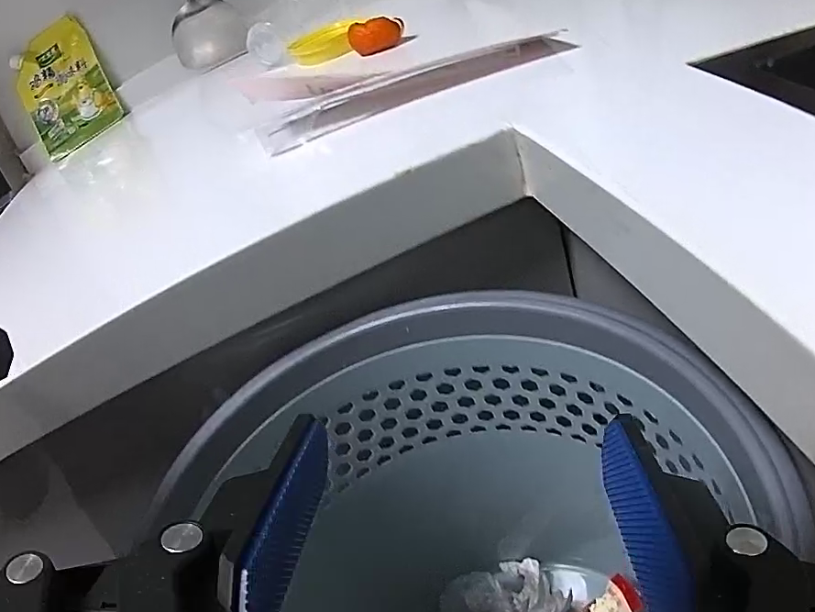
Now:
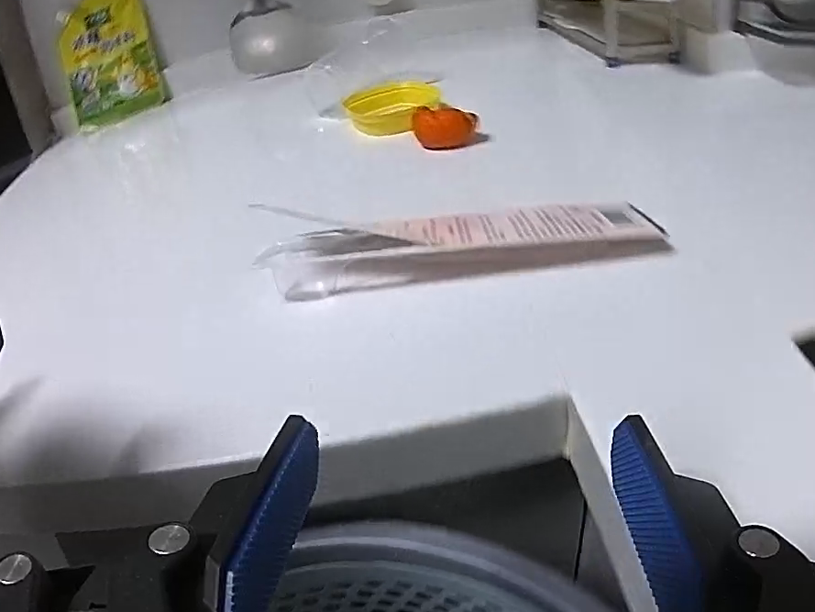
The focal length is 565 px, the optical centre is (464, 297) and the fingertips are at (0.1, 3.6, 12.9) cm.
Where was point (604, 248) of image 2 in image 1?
[523, 60]
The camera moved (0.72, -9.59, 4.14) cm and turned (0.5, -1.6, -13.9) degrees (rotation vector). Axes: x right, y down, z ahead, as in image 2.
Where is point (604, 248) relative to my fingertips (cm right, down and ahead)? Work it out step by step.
Same point in image 1: (523, 60)
Lens distortion: too large to triangulate
Estimated depth ~ 25.9 cm
Right of the camera ~ 6.6 cm
Down from the camera ~ -2.3 cm
From the fingertips = (right, down, depth) - fingertips = (6.6, -2.3, 25.9) - (0.1, 3.6, 12.9) = (6.5, -5.9, 13.0) cm
Between the fingers? no
